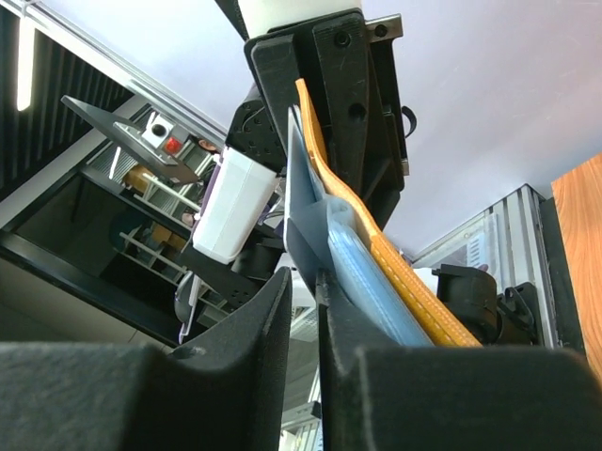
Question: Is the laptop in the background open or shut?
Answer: The laptop is open.

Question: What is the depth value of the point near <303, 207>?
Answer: 13.1 centimetres

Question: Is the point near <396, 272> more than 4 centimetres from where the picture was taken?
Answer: Yes

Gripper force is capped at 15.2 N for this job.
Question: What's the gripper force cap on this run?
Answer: 15.2 N

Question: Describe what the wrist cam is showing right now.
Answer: A tilted close-up of black gripper fingers in front of another black gripper holding a pale blue flexible item and an orange-yellow strip, with robot arm parts, metal framing and a laptop in the background.

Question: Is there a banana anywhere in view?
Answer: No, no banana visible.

